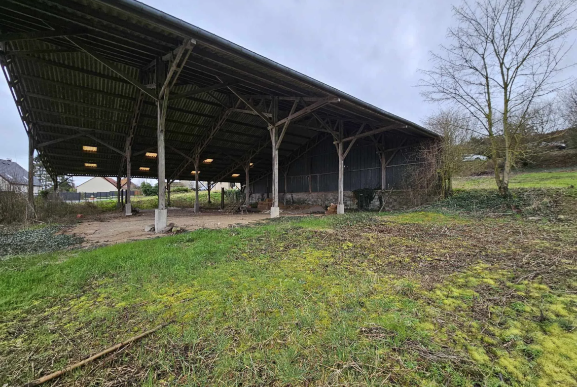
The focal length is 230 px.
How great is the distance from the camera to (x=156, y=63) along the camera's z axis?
723 cm

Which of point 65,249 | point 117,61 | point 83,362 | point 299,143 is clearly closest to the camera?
point 83,362

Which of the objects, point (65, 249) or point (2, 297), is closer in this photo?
point (2, 297)

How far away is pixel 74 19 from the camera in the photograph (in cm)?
533

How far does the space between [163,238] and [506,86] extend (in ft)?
41.3

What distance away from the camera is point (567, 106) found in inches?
564

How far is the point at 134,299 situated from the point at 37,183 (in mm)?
40571

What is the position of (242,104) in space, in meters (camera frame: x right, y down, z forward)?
(-2.29, -4.44, 11.31)

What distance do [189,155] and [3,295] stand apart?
14917mm

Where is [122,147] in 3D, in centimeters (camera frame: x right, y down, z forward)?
(-1046, -289, 1434)

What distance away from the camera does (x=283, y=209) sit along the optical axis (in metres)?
16.8

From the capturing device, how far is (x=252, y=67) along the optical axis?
6.69 meters

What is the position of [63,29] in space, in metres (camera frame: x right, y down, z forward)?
(-5.61, -4.08, 5.67)

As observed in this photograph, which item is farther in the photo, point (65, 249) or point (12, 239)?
point (12, 239)

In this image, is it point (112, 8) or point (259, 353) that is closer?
point (259, 353)

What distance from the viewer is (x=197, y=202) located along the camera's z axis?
15.8 meters

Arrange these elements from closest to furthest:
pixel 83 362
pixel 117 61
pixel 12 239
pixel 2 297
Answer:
pixel 83 362
pixel 2 297
pixel 12 239
pixel 117 61

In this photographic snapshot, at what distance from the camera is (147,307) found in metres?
2.08

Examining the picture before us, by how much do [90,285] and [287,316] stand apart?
96.1 inches

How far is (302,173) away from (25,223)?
48.8 feet

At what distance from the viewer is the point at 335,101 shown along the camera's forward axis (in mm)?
7934

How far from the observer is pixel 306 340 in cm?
155

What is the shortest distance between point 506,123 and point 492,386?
1098cm
